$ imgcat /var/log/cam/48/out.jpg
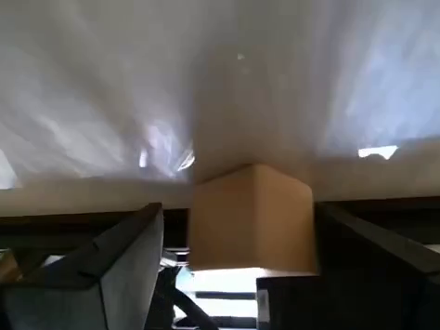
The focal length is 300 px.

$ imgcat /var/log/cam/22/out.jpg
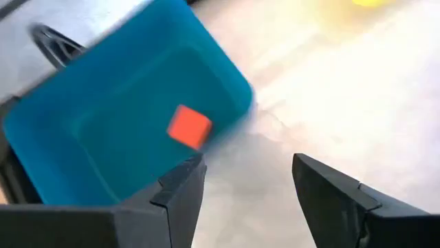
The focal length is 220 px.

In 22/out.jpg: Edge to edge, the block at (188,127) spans 3.8 centimeters.
